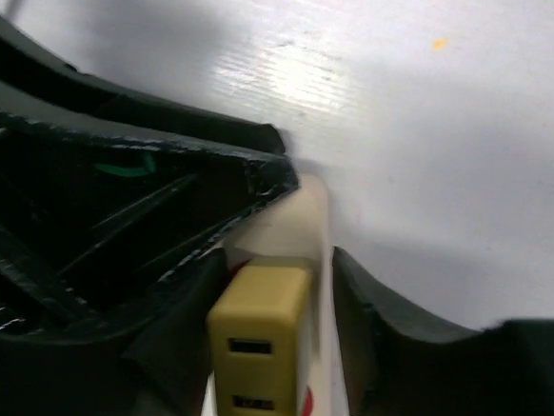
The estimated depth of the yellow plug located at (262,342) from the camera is 112 millimetres.
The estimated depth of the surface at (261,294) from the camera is 120 millimetres.
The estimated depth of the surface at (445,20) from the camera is 139 millimetres.
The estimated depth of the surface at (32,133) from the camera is 94 millimetres.
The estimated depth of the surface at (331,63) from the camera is 152 millimetres.
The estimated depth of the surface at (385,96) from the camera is 149 millimetres.
